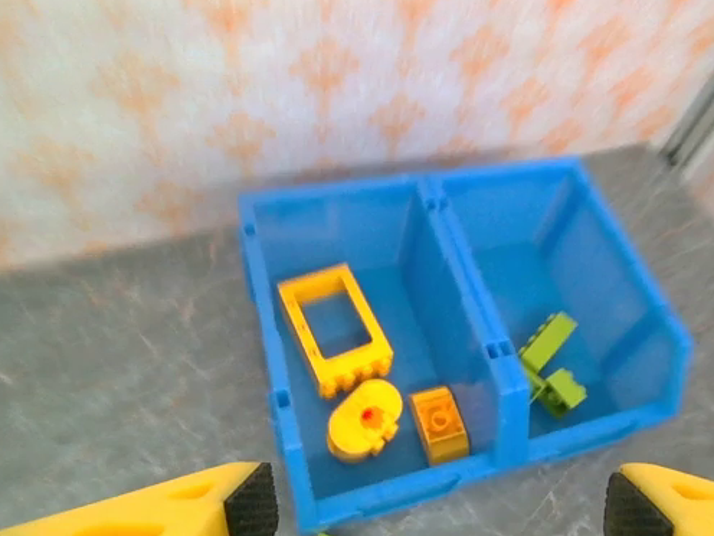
1. State whether the fingertips appear to the right or left of the blue bin @ column 464, row 257 in the image.
left
2. With respect to the image's vertical axis, is the blue bin @ column 464, row 257 displaced down or up from the orange square brick @ column 438, row 421?
up
